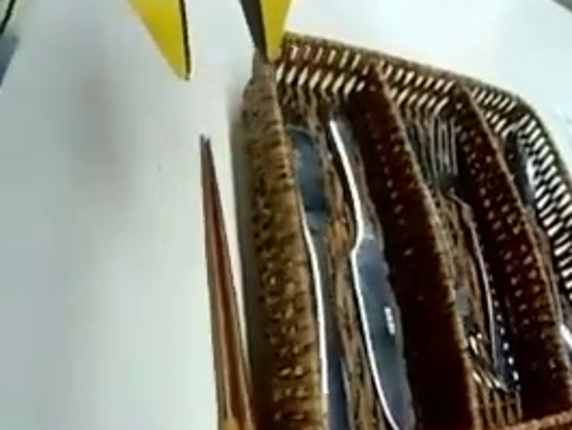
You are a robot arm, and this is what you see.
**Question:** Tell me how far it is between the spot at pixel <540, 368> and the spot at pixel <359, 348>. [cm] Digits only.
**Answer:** 12.0

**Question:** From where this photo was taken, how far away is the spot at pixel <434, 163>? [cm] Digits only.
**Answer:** 33.0

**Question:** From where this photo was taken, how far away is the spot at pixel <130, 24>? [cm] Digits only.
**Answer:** 33.1

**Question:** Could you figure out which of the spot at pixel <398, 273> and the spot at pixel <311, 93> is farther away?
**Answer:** spot at pixel <311, 93>

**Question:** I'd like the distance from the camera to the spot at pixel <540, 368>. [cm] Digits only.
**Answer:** 23.5

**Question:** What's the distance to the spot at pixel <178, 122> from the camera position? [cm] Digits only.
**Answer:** 28.5

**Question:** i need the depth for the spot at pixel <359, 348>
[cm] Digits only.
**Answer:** 23.0

